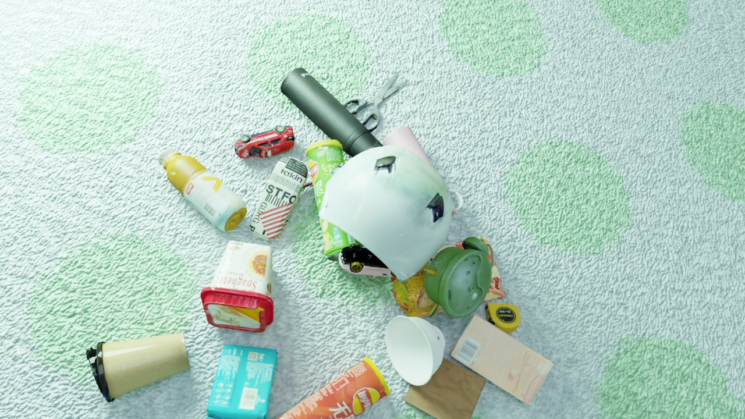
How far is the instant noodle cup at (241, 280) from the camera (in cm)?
90.1
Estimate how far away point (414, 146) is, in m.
1.02
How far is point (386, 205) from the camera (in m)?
0.82
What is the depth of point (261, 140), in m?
1.02
